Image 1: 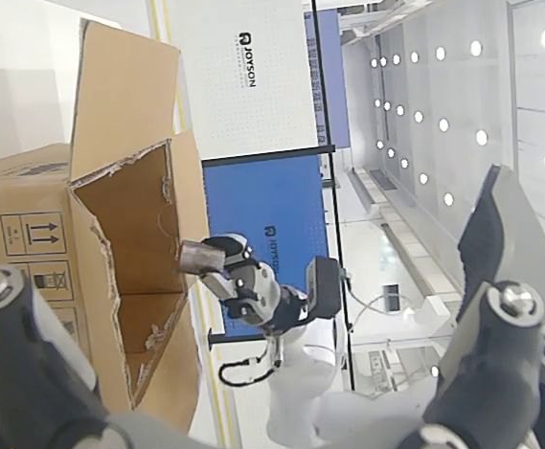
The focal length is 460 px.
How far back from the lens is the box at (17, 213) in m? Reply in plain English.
0.34 meters.
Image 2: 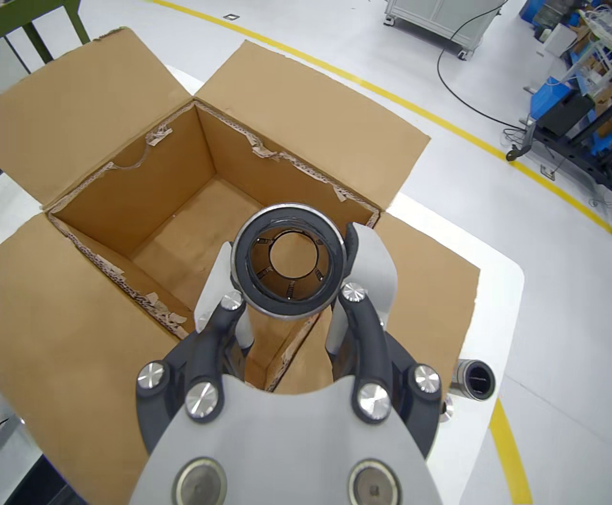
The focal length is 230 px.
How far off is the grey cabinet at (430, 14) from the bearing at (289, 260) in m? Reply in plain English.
They're about 3.11 meters apart.
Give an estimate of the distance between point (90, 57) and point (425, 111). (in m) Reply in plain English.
2.01 meters or so.
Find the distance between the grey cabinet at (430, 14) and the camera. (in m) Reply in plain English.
Approximately 2.01 meters.
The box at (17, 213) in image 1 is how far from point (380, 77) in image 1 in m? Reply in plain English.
Around 7.18 meters.
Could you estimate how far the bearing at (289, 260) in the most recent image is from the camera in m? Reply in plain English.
0.39 meters.
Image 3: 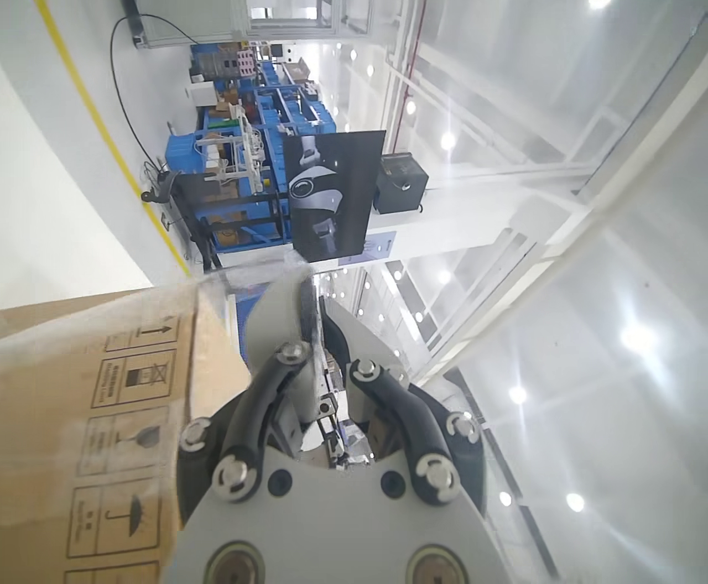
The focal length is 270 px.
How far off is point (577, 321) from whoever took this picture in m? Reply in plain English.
Roughly 3.42 meters from the viewpoint.
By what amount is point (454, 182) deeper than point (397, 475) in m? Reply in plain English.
Estimated 3.58 meters.
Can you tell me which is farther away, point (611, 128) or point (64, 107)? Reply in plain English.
Point (611, 128) is farther.
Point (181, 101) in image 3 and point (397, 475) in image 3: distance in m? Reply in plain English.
Approximately 4.30 meters.
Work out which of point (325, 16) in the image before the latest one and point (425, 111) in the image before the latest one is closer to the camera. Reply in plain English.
Looks like point (425, 111) in the image before the latest one.
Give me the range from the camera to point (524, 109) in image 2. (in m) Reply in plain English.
The depth is 1.83 meters.
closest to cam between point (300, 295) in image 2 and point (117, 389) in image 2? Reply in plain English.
The closer one is point (300, 295) in image 2.
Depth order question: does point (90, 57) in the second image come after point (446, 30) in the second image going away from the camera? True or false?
false
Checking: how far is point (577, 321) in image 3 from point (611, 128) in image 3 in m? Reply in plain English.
The distance is about 2.49 meters.
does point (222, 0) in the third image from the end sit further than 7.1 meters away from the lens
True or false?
false
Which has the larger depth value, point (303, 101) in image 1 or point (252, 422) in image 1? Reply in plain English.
Point (252, 422) in image 1 sits farther back.
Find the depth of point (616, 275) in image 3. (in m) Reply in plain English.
It's 3.10 meters away.
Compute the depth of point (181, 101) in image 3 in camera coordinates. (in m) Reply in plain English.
That's 3.06 meters.
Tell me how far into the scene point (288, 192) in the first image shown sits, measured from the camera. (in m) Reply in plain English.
3.41 meters, roughly.
